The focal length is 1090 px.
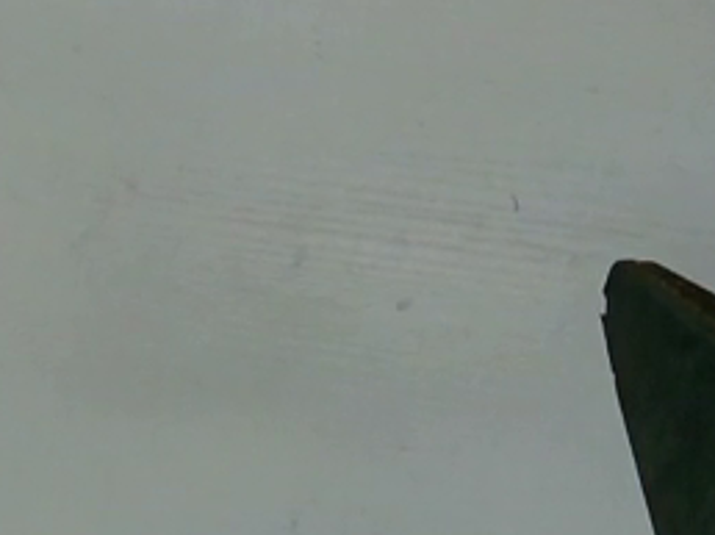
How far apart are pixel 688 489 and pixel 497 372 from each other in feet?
0.828

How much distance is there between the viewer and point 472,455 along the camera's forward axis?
14.70 inches

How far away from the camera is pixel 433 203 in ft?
1.263

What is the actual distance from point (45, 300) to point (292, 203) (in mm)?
92

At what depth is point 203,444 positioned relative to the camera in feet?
1.218

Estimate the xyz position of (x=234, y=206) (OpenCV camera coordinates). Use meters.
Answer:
(-0.044, -0.022, 0.383)

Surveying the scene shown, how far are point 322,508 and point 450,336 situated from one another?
0.231 feet

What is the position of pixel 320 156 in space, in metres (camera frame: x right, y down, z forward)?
(-0.014, -0.040, 0.387)

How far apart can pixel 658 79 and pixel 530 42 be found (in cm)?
4.7

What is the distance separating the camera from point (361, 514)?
0.370 meters

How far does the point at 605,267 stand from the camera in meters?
0.384

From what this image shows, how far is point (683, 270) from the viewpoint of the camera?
0.384 meters

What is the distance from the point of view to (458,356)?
0.378 metres

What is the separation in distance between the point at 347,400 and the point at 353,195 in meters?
0.070

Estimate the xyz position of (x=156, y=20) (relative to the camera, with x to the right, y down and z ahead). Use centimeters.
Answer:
(-7.4, -9.1, 39.2)

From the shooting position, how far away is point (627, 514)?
14.66 inches

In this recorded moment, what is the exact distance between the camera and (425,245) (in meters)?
0.383

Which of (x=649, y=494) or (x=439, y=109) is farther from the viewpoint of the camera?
(x=439, y=109)

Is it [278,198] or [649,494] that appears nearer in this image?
[649,494]
